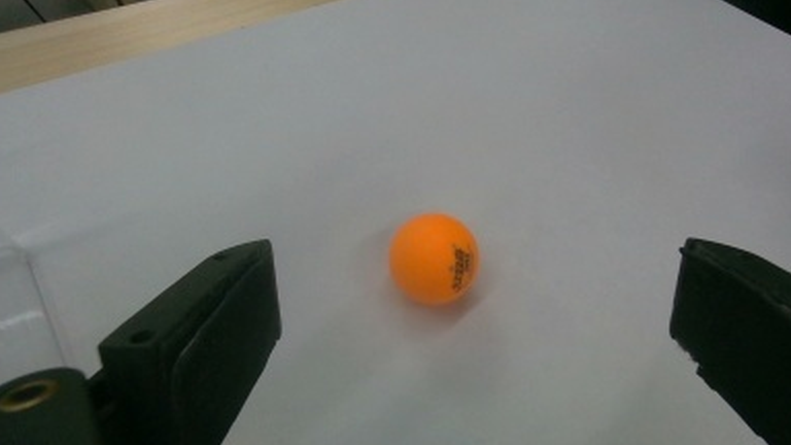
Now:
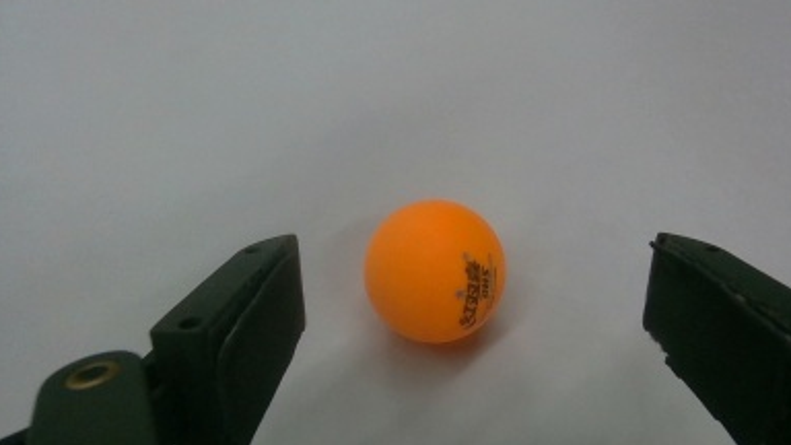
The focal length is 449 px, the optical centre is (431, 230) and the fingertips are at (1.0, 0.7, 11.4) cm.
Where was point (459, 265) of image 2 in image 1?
[450, 251]
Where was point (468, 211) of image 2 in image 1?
[452, 218]
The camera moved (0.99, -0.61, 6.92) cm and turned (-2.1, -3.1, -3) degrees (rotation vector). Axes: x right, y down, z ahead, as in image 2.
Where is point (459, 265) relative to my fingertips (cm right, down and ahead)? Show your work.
In image 1: (450, 251)
Lens distortion: small
Corrected for the turn = (450, 251) rotated by (2.1, 3.1, 3) degrees = (474, 236)
Parallax in y = 236 - 265 = -29 px
Pixels from centre = 236 - 230 = 6 px
Depth = (focal length · move down - pixels from centre · move ahead) / parallax = (449 · (-0.61) - 6 · 6.92) / (-29) = (-273.89 - 41.52) / (-29) = -315.41 / (-29) = 10.9 cm
Right of the camera = (x - centre x) · depth / focal length = (459 - 431) · 10.9 / 449 = 0.7 cm
Down from the camera = (y - centre y) · depth / focal length = (265 - 230) · 10.9 / 449 = 0.8 cm
From the fingertips = (right, down, depth) - fingertips = (0.7, 0.8, 10.9) - (1.0, 0.7, 11.4) = (-0.3, 0.1, -0.5) cm
Would closing now pinch that exact spot? yes
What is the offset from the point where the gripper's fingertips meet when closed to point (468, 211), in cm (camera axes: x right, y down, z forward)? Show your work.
In image 1: (452, 218)
Lens distortion: small
Corrected for the turn = (452, 218) rotated by (2.1, 3.1, 3) degrees = (478, 203)
Parallax in x = 478 - 468 = 10 px
Pixels from centre = 478 - 431 = 47 px
Depth = (focal length · move right - pixels from centre · move ahead) / parallax = (449 · 0.99 - 47 · 6.92) / 10 = (444.51 - 325.24) / 10 = 119.27 / 10 = 11.9 cm
Right of the camera = (x - centre x) · depth / focal length = (468 - 431) · 11.9 / 449 = 1.0 cm
Down from the camera = (y - centre y) · depth / focal length = (211 - 230) · 11.9 / 449 = -0.5 cm
From the fingertips = (right, down, depth) - fingertips = (1.0, -0.5, 11.9) - (1.0, 0.7, 11.4) = (0.0, -1.2, 0.5) cm
Would closing now pinch that exact spot? maybe
